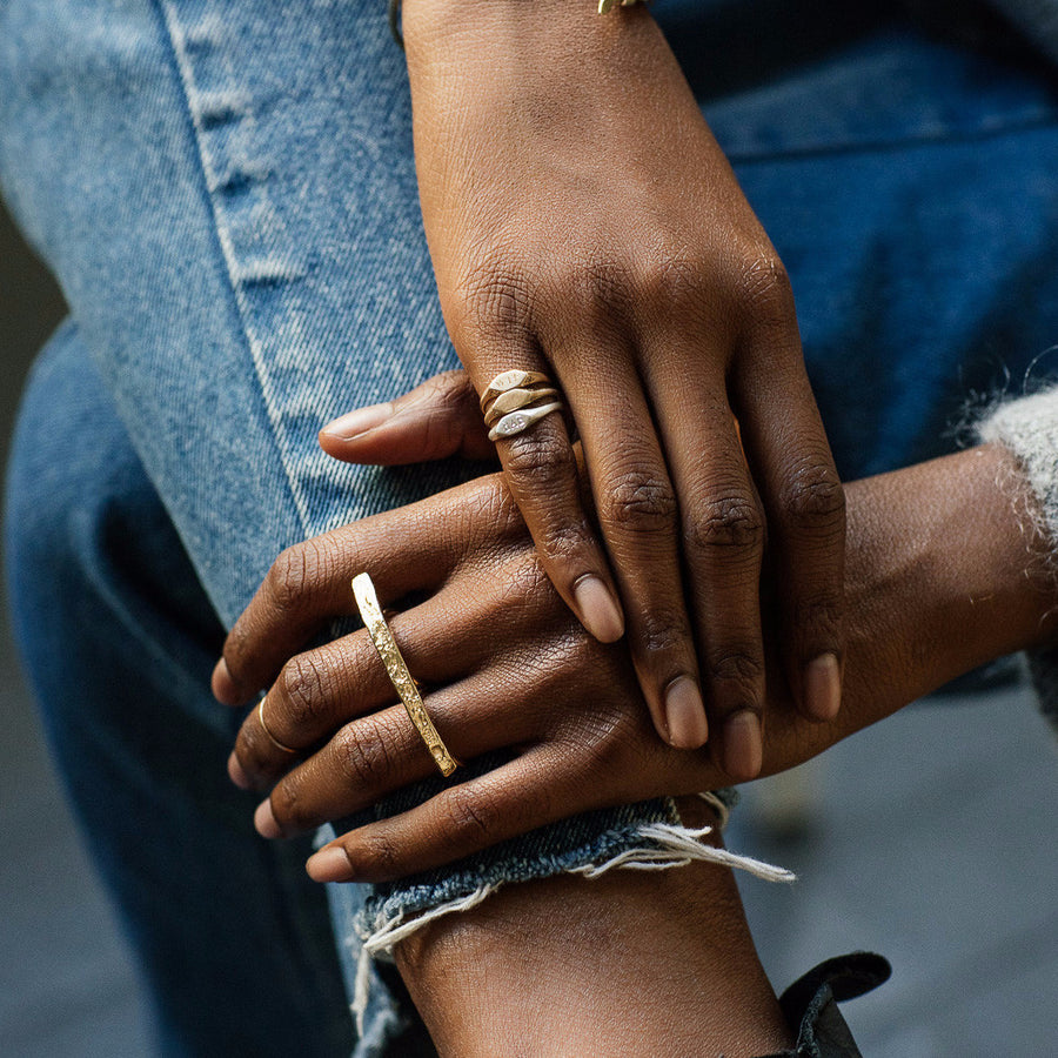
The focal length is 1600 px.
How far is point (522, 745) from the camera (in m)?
0.387
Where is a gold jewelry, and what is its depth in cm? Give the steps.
Pixel: (400, 671)
Endpoints: (355, 577), (447, 775)
Span in pixels = sqrt((447 - 355)**2 + (775 - 577)**2) = 218 px
Real span ~ 5.2 cm
Distance from the camera = focal length * real span / span in pixels = 1600 * 5.2 / 218 = 38.2 cm
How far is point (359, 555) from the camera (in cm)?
39.0
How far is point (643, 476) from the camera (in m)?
0.370
